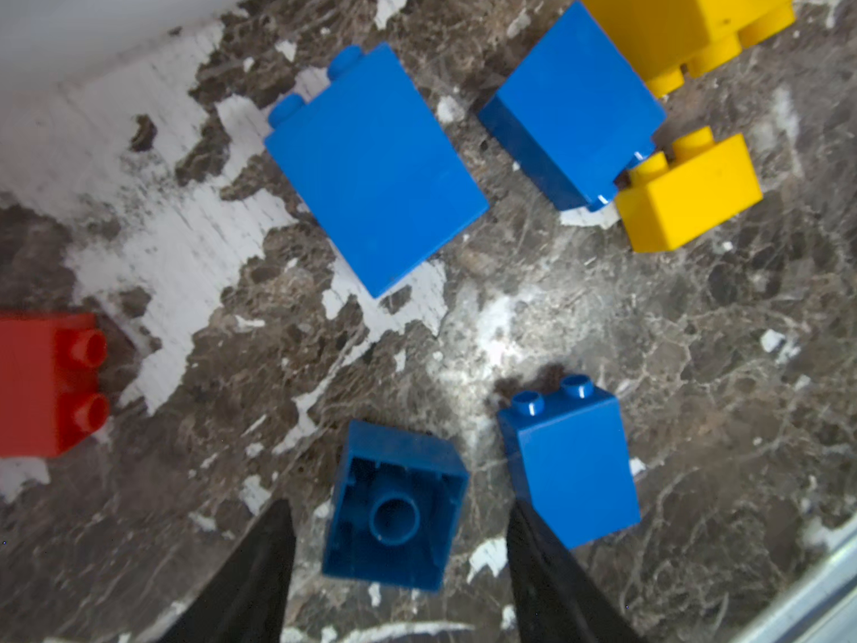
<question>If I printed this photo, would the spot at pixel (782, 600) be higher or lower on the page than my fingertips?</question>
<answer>Lower.</answer>
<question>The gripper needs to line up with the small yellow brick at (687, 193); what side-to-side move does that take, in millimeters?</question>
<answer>82 mm to the right.</answer>
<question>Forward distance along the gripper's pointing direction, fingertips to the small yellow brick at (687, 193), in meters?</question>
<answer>0.046 m.</answer>
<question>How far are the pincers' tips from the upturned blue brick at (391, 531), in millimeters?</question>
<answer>9 mm.</answer>
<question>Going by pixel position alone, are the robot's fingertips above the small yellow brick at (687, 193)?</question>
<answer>No.</answer>
